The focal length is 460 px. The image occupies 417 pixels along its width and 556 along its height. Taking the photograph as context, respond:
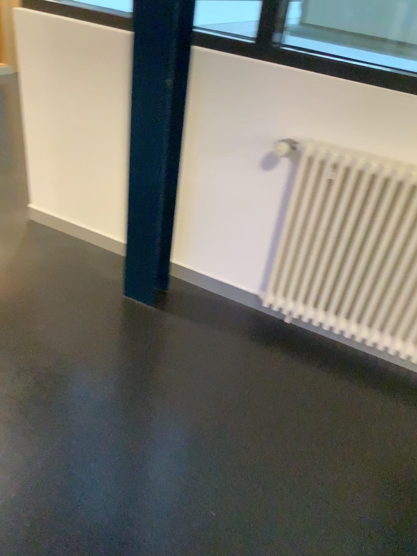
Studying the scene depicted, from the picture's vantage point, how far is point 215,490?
142 centimetres

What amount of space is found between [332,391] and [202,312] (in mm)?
667

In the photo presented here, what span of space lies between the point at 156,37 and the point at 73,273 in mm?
1172

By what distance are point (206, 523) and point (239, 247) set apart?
1.16 meters

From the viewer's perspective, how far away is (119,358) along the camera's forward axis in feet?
5.95

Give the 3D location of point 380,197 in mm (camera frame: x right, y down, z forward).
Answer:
(612, -264, 1638)

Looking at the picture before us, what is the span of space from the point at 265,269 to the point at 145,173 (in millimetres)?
684

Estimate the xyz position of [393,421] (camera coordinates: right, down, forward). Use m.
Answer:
(0.70, 0.57, 1.75)

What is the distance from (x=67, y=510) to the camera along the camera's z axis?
1308 mm

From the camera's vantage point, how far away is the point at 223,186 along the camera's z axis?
2012mm

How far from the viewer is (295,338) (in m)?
2.08

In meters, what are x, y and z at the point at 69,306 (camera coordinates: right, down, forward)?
(-0.61, 0.15, 2.03)

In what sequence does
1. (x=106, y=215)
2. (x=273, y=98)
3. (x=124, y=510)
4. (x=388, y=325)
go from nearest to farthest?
(x=124, y=510) < (x=273, y=98) < (x=388, y=325) < (x=106, y=215)

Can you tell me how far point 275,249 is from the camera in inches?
78.8

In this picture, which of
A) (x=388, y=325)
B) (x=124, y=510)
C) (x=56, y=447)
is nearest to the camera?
(x=124, y=510)

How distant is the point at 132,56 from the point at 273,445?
1.55 m

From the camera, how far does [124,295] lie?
2.13m

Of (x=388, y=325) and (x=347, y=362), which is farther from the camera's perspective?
(x=347, y=362)

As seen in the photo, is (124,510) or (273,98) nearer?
(124,510)

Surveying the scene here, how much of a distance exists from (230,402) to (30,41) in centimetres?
182

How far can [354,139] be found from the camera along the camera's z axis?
1665 mm

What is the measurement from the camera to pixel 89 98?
2117 millimetres

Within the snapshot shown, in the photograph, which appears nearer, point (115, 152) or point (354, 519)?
point (354, 519)
